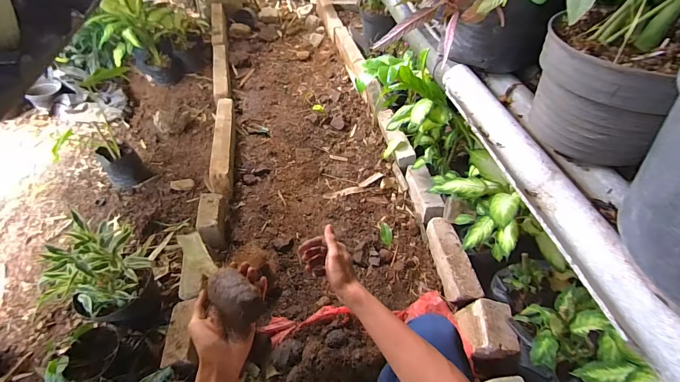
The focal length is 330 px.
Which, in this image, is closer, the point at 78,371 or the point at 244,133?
the point at 78,371

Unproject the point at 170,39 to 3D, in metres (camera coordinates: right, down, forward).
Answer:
(-1.009, -0.903, 1.969)

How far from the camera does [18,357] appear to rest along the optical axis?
3.224 feet

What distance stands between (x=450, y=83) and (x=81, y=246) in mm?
959

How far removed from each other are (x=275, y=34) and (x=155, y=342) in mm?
2066

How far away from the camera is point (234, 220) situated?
51.92 inches

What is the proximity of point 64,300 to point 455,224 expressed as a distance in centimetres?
131.9

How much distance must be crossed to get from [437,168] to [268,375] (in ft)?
2.864

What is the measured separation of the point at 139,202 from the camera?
1.393 meters

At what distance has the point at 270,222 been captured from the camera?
1.322 meters

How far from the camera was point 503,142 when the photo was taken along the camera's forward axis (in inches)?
19.69

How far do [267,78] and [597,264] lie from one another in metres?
1.961

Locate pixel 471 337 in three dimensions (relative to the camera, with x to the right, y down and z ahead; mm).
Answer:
(363, 405, 915)

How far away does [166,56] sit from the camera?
6.518 ft

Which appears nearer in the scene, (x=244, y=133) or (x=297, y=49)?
(x=244, y=133)

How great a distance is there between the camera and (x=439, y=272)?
1134 mm

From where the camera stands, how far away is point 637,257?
0.315 meters

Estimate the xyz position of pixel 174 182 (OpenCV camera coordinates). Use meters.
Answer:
(-0.712, -0.036, 1.422)

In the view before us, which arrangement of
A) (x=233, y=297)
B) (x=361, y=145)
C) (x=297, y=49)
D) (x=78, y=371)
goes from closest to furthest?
(x=233, y=297) < (x=78, y=371) < (x=361, y=145) < (x=297, y=49)

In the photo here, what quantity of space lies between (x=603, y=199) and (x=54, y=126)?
2.218 m

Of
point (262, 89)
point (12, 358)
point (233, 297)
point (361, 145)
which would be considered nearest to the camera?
point (233, 297)

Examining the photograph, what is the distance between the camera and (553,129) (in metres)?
0.455

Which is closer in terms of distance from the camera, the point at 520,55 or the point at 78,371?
the point at 520,55
